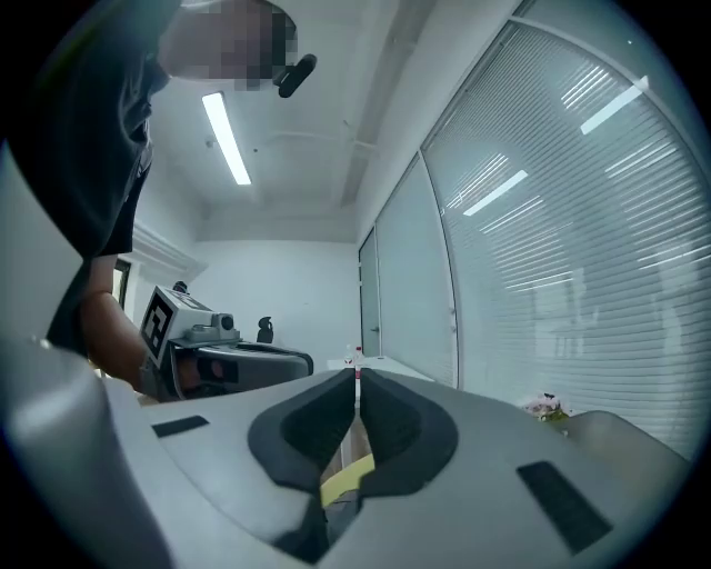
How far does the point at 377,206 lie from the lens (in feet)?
6.505

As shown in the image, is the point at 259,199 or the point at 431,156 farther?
the point at 259,199

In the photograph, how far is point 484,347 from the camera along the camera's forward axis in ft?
2.047

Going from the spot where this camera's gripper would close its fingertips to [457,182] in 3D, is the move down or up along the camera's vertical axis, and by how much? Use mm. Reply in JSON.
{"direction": "up", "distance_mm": 614}

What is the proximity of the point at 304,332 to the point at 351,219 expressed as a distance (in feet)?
7.287

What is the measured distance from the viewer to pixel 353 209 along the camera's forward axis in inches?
126.11

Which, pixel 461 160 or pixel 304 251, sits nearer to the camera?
pixel 461 160

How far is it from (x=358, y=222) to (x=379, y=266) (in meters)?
1.310

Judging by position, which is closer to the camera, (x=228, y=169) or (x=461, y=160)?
(x=461, y=160)

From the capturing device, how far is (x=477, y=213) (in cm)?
66.9

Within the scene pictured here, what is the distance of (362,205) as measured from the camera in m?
2.663

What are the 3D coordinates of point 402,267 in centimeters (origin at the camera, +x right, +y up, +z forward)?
(41.1, 14.5, 140.6)

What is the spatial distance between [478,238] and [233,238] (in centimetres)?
343.8

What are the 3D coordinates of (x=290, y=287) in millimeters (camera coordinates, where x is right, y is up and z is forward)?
(-1040, -50, 2646)

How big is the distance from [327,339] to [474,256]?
7.719ft

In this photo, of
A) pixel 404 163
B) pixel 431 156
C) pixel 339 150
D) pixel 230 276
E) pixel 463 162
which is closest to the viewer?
pixel 463 162

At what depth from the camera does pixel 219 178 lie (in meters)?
2.100

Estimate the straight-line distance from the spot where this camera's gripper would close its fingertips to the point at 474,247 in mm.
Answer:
861

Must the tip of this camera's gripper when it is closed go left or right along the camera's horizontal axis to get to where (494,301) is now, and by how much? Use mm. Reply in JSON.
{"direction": "right", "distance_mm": 601}

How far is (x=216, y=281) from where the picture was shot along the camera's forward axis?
2.419m

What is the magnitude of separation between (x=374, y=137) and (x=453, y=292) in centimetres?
238.7

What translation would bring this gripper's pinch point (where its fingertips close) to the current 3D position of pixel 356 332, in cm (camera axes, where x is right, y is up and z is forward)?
(3.1, -73.8, 257.6)

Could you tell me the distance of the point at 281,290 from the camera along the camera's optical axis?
2.607 m

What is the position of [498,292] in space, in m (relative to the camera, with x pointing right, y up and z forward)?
(0.598, -0.036, 0.580)

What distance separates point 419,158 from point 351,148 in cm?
134.0

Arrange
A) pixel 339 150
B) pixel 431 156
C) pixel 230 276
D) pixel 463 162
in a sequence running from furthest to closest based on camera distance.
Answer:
pixel 230 276 → pixel 339 150 → pixel 431 156 → pixel 463 162

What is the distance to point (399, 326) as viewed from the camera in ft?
4.695
